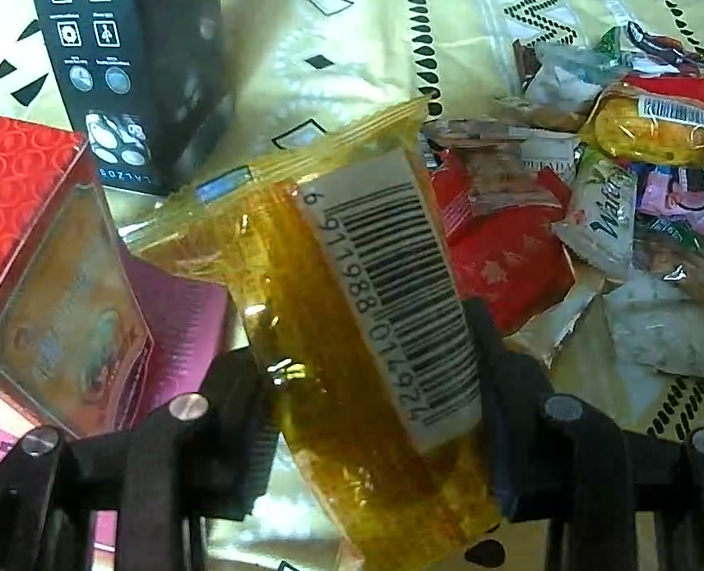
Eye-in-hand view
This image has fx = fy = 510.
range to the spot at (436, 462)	9.1 cm
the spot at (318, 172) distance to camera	8.9 cm
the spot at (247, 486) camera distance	7.5 cm
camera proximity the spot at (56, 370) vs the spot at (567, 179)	the spot at (56, 370)
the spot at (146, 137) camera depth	27.4 cm
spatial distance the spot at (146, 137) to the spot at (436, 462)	25.7 cm
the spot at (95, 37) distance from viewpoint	22.2 cm
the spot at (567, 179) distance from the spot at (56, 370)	28.6 cm
